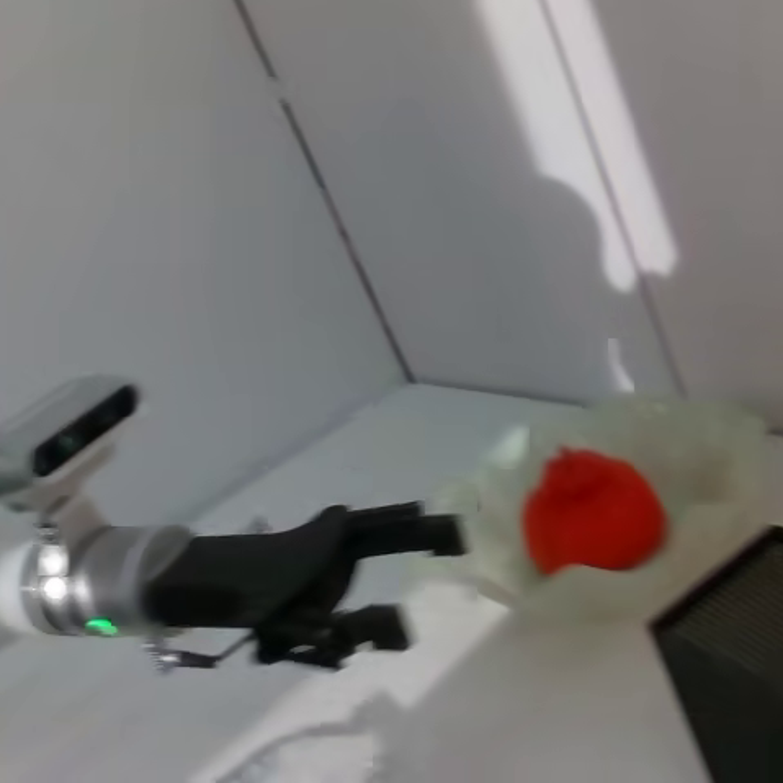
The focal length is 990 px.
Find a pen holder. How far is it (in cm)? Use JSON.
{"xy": [762, 638], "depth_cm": 38.7}
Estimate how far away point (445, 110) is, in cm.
77.9
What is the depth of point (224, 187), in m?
0.974
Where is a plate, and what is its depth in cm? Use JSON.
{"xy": [689, 437], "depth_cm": 66.0}
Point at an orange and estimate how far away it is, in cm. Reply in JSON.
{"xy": [594, 510], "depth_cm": 60.0}
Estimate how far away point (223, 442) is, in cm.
101.2
